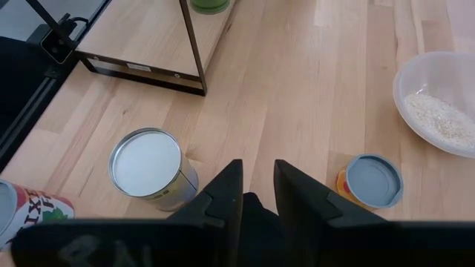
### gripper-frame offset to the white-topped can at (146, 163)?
Left: 0.096 metres, then down: 0.050 metres, then forward: 0.107 metres

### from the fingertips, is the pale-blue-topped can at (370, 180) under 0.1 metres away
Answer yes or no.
No

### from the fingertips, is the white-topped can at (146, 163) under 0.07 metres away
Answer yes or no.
No

